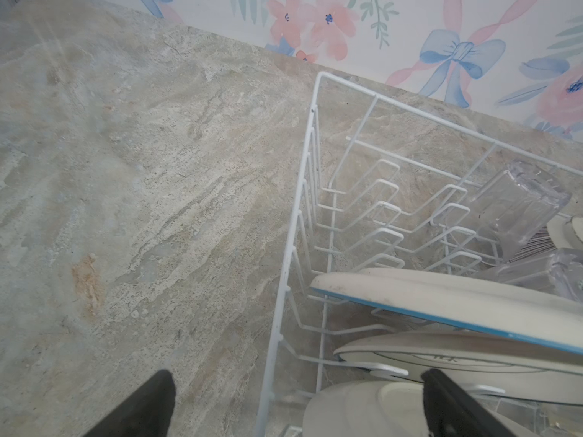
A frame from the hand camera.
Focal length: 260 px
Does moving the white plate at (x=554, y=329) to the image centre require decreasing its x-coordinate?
Yes
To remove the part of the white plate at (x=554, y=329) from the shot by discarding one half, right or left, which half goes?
Right
